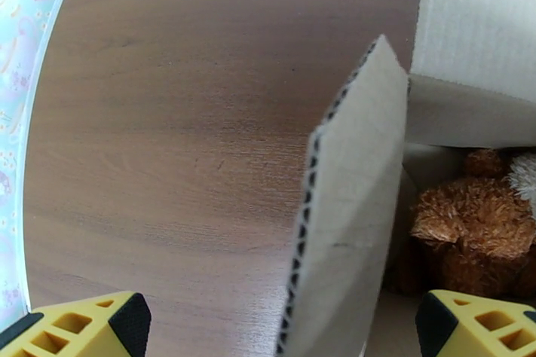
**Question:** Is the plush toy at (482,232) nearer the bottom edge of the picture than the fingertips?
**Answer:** no

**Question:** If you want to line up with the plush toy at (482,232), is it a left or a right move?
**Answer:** right

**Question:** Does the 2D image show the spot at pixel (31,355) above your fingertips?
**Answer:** no

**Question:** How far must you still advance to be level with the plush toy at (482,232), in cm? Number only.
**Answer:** 8.0

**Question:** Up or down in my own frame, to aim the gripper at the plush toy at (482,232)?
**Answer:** down

